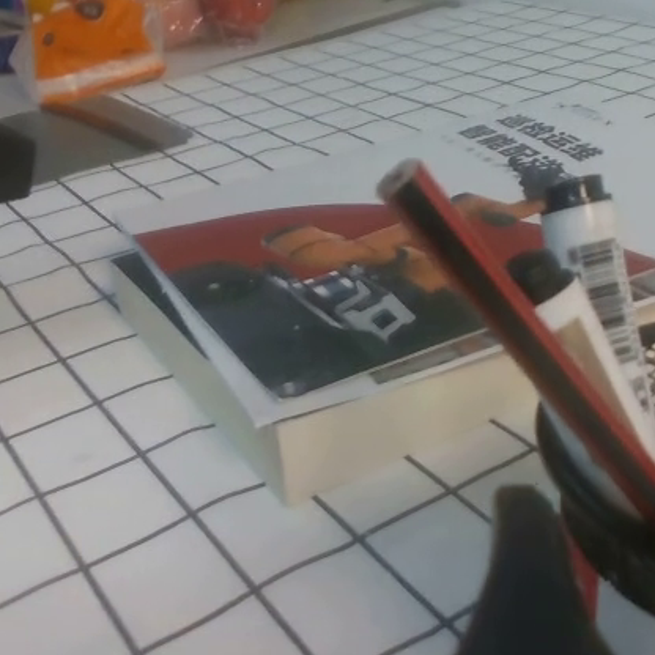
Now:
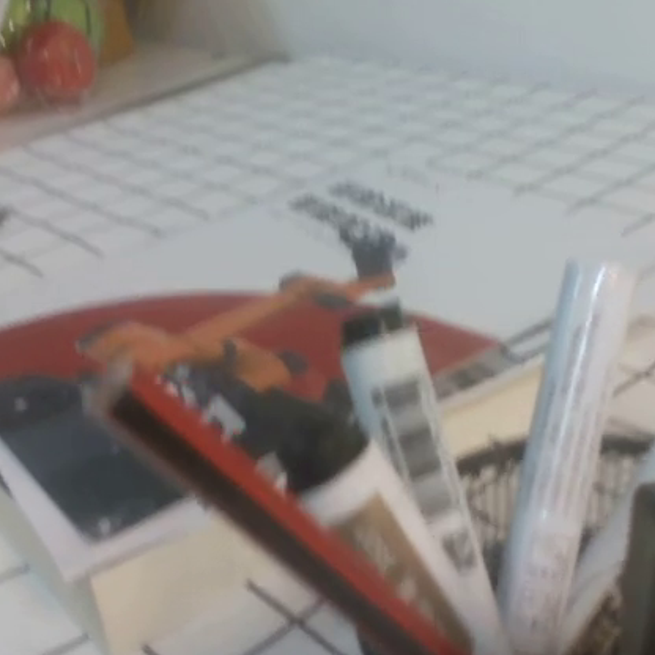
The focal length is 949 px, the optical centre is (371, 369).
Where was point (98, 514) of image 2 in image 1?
[284, 377]
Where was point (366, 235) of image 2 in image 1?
[534, 164]
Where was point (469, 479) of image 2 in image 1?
[642, 347]
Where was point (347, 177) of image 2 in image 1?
[517, 112]
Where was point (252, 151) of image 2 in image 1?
[420, 87]
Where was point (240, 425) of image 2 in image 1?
[410, 318]
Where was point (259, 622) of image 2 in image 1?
[417, 487]
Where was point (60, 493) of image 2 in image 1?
[251, 359]
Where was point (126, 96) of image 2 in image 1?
[300, 32]
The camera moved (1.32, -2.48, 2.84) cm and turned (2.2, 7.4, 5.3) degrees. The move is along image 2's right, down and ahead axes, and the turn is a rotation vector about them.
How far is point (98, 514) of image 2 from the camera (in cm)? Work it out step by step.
In image 1: (284, 377)
Lens distortion: small
Corrected for the turn = (284, 377) rotated by (-2.2, -7.4, -5.3) degrees = (161, 428)
Shift in y = 428 - 514 = -86 px
Pixels from centre = 428 - 369 = 59 px
Depth = (focal length * move down - pixels from centre * move ahead) / shift = (949 * (-2.48) - 59 * 2.84) / (-86) = (-2353.52 - 167.56) / (-86) = -2521.08 / (-86) = 29.3 cm
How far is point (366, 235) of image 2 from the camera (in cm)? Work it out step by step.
In image 1: (534, 164)
Lens distortion: small
Corrected for the turn = (534, 164) rotated by (-2.2, -7.4, -5.3) degrees = (392, 196)
Shift in y = 196 - 235 = -39 px
Pixels from centre = 196 - 369 = -173 px
Depth = (focal length * move down - pixels from centre * move ahead) / shift = (949 * (-2.48) - (-173) * 2.84) / (-39) = (-2353.52 - (-491.32)) / (-39) = -1862.2 / (-39) = 47.7 cm
